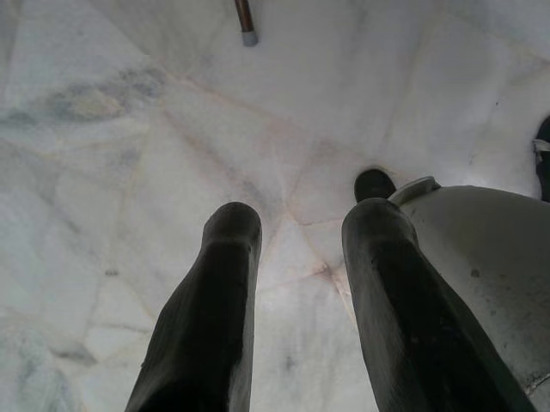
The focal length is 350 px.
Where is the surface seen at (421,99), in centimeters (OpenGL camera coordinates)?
(22.3, 16.5, -53.6)

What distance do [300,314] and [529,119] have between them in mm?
483

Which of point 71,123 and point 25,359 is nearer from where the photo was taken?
point 71,123

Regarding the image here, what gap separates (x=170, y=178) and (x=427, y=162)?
17.20 inches

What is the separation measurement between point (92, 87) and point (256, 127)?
0.308 m

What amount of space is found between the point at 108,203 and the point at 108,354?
32.1cm

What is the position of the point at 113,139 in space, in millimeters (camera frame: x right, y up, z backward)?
(-299, 122, -631)

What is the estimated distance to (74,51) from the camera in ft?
2.000

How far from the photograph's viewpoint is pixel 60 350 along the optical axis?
0.743m

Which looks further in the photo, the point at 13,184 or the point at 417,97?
the point at 13,184

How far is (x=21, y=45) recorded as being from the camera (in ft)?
2.046

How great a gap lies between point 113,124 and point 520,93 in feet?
2.185

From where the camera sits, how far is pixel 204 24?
1.850ft

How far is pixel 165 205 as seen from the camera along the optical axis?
63.8 centimetres

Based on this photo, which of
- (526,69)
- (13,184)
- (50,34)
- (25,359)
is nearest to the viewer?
(526,69)

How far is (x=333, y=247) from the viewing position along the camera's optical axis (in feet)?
1.973

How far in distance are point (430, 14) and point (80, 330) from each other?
86.4cm

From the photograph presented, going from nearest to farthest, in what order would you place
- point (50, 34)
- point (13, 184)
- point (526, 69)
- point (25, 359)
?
point (526, 69)
point (50, 34)
point (13, 184)
point (25, 359)

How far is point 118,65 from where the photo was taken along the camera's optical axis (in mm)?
602

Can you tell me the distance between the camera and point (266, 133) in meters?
0.583

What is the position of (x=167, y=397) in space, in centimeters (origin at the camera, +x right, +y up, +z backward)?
(-2.0, -3.6, -6.4)

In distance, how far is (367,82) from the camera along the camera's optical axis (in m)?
0.543
